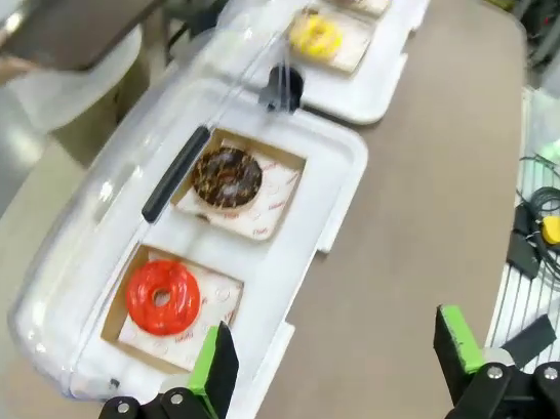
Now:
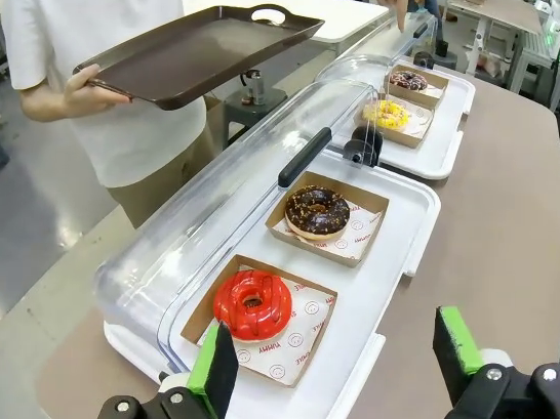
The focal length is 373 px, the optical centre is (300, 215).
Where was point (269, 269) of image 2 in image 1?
[175, 258]
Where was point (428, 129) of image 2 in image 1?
[366, 52]
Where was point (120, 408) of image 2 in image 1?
on the gripper
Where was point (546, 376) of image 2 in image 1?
on the gripper
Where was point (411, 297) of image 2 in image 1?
[328, 271]
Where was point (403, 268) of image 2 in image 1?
[318, 243]
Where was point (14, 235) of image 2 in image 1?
out of view
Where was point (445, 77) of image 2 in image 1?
out of view
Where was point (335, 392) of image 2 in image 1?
[248, 380]
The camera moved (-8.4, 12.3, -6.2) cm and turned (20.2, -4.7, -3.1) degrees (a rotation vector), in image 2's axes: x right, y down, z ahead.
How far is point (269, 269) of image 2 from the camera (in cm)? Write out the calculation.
Match in image 1: (175, 258)
Lens distortion: too large to triangulate
Depth by eye: about 45.9 cm
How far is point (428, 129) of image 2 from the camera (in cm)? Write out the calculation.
Match in image 1: (366, 52)
Lens distortion: too large to triangulate
Depth by eye: about 72.5 cm
